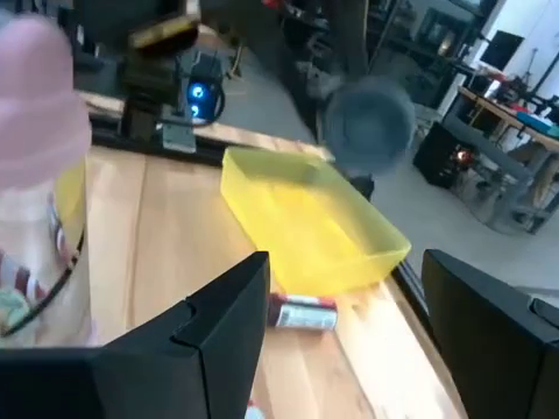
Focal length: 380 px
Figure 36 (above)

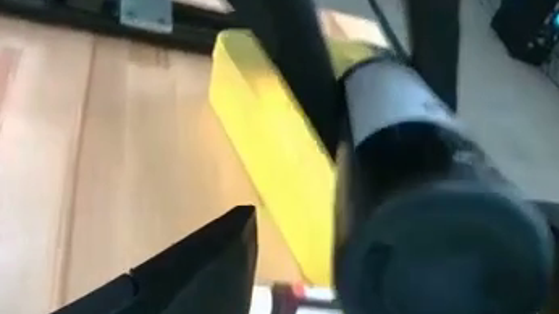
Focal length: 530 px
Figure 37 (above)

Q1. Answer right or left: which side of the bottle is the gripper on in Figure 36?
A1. right

